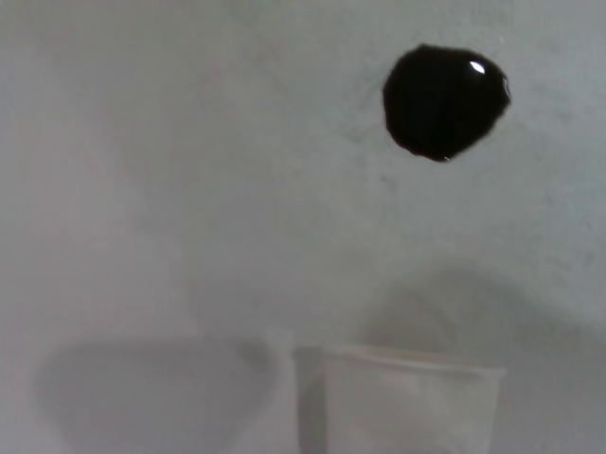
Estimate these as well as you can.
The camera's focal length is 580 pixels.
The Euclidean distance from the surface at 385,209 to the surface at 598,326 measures 116 mm.
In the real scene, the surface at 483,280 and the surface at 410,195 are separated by 55 mm, point to point.
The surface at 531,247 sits 286 mm from the camera.
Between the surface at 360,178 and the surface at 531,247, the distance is 91 mm.
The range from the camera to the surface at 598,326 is 280 mm.
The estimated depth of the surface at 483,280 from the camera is 287 mm.
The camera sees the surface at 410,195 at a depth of 294 mm.
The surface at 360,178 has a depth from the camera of 297 mm.
